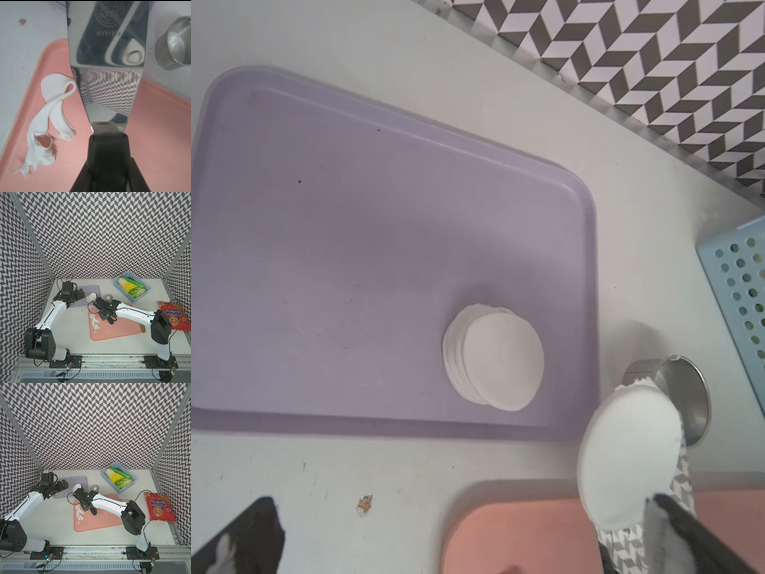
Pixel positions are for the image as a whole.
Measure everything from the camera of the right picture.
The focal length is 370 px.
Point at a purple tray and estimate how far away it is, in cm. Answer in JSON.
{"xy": [341, 254], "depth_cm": 28.1}
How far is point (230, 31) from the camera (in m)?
0.290
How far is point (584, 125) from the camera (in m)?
0.419
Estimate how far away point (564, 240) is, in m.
0.368
